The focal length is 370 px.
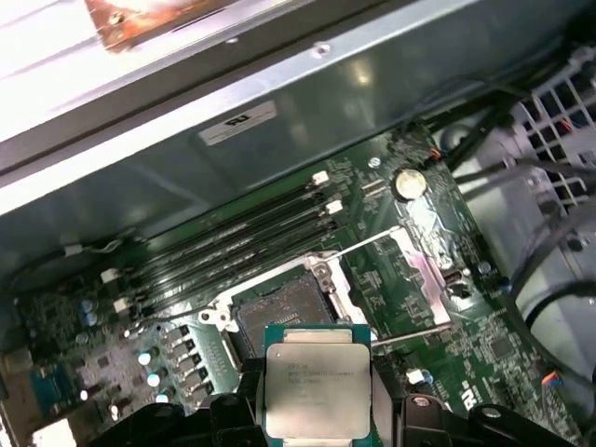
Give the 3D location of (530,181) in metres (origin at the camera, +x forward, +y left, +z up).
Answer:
(0.261, -0.167, 0.033)

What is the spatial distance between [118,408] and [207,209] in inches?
5.57

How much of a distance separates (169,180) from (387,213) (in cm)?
14.6

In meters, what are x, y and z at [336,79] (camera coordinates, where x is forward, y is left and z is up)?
(0.141, -0.015, 0.056)

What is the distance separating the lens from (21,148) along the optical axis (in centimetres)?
10.0

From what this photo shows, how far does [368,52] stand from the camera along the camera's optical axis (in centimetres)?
10.6

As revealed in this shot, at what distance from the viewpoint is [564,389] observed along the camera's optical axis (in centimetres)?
24.8

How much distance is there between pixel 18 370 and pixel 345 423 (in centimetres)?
20.1

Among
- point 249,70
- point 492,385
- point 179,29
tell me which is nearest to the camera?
point 249,70

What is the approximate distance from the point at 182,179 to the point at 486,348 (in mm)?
216

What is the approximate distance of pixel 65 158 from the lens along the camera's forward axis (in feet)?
0.331

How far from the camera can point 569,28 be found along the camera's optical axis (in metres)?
0.209

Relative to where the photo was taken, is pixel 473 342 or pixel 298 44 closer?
pixel 298 44

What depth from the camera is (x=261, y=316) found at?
0.790ft

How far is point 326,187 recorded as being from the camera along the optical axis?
233 millimetres

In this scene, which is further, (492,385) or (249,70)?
(492,385)

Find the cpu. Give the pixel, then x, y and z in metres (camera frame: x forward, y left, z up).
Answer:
(317, 391), at (0.149, -0.008, -0.066)

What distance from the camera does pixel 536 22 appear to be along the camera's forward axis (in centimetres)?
18.0
